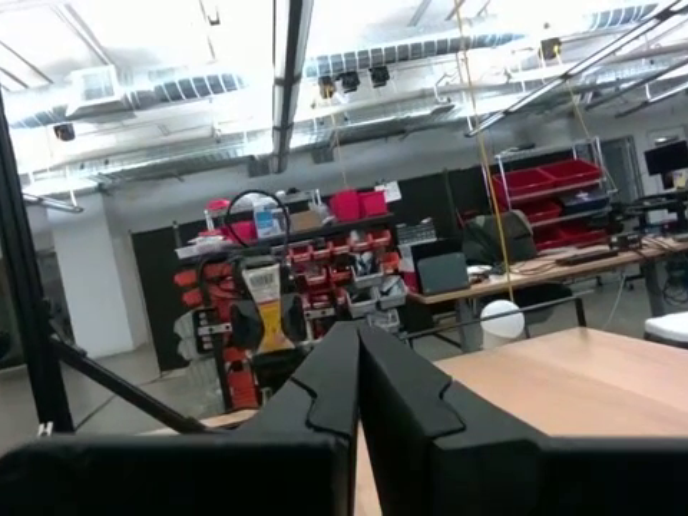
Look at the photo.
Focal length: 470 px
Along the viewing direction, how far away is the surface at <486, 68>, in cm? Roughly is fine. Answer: 441 cm
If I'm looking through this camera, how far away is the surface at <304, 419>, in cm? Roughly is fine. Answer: 6 cm
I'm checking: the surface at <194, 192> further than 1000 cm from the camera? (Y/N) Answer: N
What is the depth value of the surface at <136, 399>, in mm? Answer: 696 mm
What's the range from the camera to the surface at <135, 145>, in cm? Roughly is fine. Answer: 391 cm
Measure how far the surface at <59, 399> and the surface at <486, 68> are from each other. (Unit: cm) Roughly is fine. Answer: 457 cm
